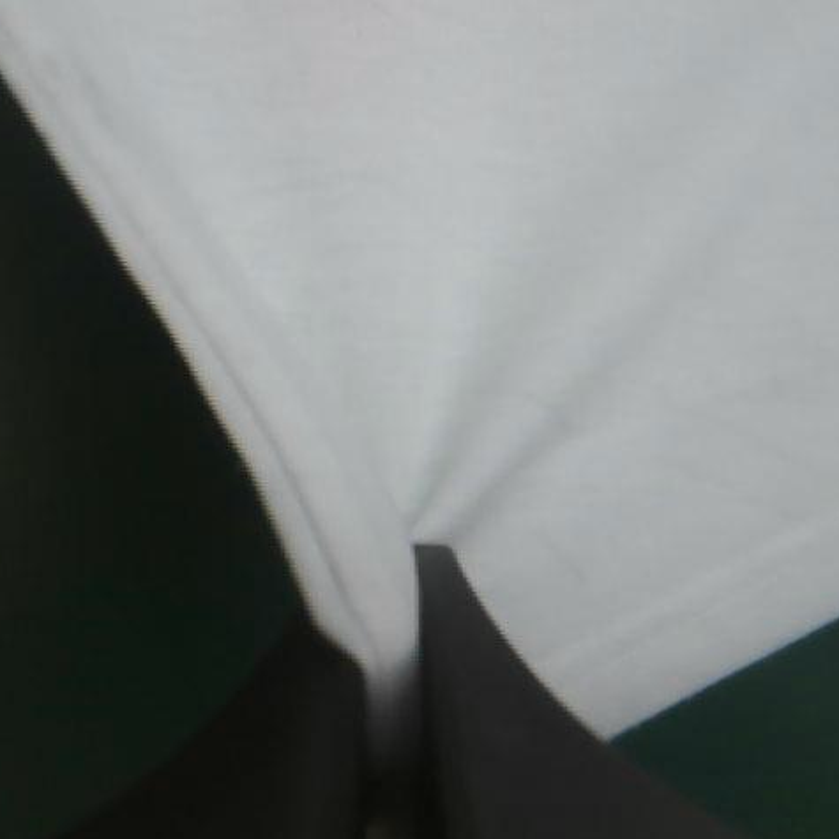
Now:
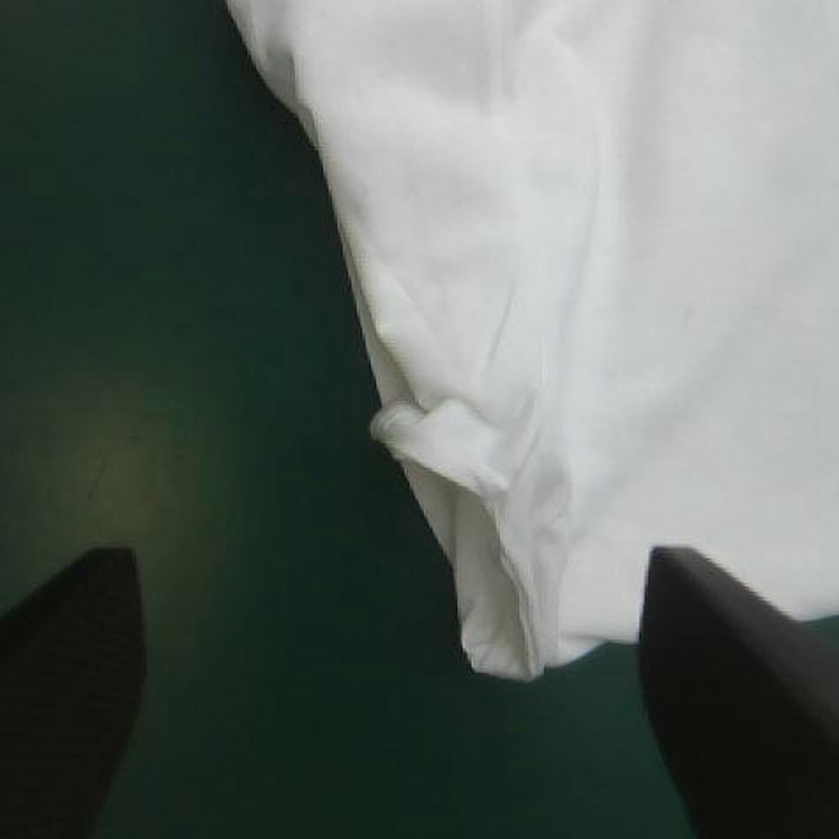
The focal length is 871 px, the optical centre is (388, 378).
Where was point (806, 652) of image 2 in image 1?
on the gripper
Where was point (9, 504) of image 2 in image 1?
out of view
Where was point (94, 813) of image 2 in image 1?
on the gripper
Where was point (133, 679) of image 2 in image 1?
on the gripper
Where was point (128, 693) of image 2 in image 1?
on the gripper
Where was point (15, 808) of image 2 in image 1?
on the gripper
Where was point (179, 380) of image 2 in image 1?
out of view
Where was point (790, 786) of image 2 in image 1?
on the gripper
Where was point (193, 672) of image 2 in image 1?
out of view
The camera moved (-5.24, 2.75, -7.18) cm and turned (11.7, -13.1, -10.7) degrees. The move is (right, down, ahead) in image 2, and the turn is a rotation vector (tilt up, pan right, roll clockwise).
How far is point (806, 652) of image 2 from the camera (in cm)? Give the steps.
Match in image 1: it moves with the camera, so can't triangulate
Estimated depth ≈ 8.9 cm
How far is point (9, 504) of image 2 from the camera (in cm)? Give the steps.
Match in image 1: out of view, so can't triangulate
Estimated depth ≈ 28.7 cm
